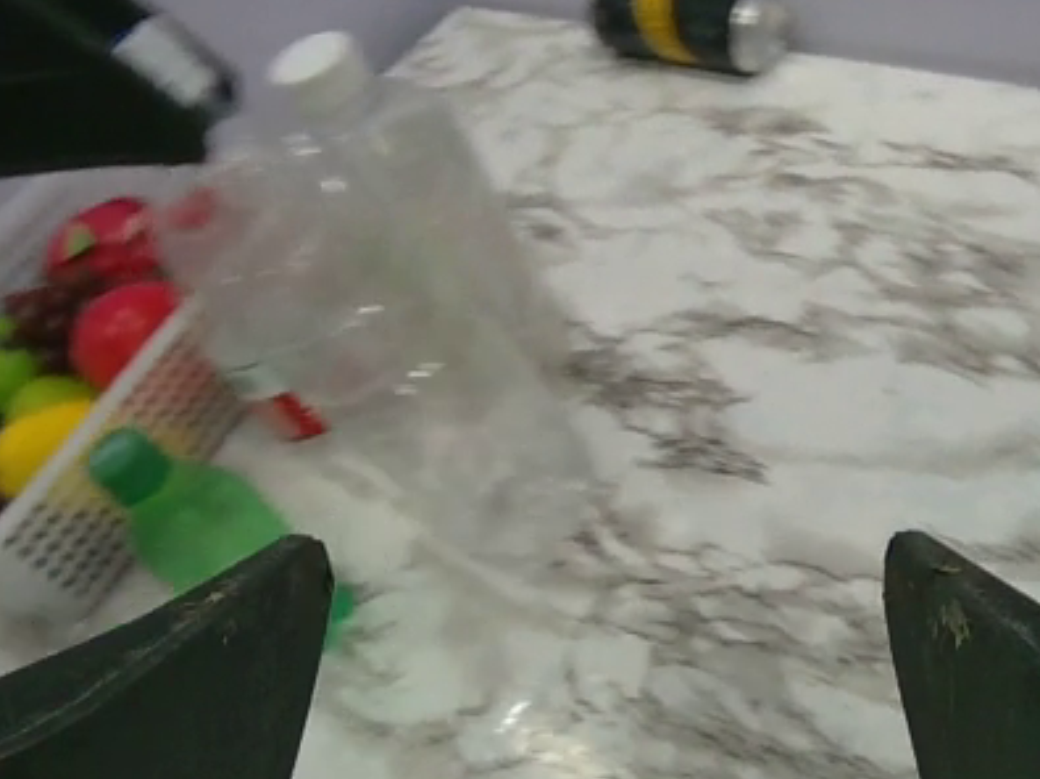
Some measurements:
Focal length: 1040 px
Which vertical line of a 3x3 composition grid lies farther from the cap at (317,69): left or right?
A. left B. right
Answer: B
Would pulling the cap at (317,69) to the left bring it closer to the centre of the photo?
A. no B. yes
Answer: A
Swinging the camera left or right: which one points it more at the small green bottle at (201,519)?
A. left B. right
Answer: A
